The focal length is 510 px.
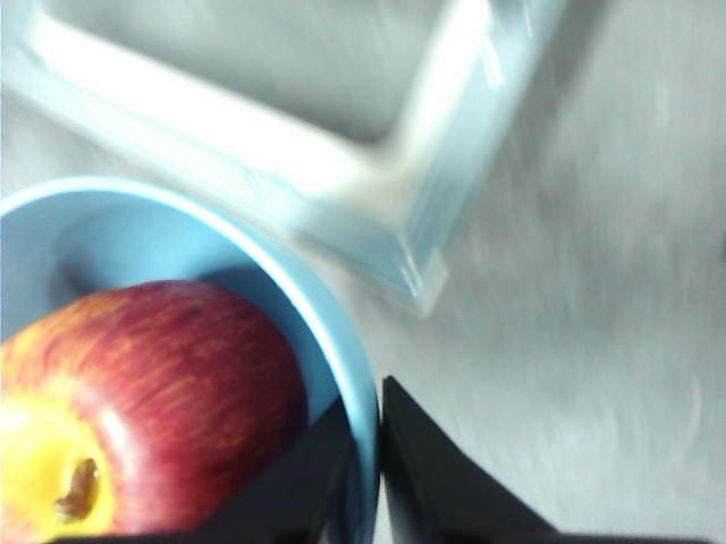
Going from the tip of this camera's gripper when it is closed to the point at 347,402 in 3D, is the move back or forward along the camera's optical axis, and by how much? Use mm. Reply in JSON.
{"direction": "back", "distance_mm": 31}

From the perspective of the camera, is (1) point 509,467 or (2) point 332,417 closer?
(2) point 332,417

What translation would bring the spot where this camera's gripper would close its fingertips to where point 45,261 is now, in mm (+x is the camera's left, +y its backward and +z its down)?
(86, -11, -32)

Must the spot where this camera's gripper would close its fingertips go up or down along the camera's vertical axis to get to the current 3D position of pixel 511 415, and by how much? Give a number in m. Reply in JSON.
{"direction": "down", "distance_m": 0.029}

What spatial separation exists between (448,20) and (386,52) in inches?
1.21

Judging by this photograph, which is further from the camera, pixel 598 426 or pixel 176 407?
pixel 598 426

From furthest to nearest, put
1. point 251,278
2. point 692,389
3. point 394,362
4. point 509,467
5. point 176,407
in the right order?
point 394,362 > point 509,467 > point 692,389 > point 251,278 > point 176,407

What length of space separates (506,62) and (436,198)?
0.206 ft

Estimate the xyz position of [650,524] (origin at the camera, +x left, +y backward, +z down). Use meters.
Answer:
(-0.101, -0.186, 0.092)

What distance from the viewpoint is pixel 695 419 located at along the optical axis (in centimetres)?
18.2

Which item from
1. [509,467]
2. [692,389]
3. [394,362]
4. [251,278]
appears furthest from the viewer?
[394,362]

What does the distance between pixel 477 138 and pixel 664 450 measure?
14.0 cm

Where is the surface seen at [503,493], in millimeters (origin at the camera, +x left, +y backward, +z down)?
(-19, -74, 32)

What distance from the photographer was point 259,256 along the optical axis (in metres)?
0.10

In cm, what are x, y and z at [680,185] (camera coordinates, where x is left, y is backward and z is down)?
(-11.2, -18.8, -3.1)

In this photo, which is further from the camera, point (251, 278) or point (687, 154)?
point (687, 154)

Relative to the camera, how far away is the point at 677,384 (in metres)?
0.18

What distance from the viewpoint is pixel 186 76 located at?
28.5 cm

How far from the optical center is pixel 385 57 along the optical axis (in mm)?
237

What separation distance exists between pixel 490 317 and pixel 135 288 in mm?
141

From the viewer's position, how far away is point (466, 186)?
8.63 inches

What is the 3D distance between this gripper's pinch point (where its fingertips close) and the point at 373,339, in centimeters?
10.9

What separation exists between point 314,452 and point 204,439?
26mm

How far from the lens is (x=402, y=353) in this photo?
0.742ft

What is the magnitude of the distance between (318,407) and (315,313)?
0.167 feet

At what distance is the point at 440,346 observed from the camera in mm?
220

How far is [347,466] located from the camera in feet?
0.29
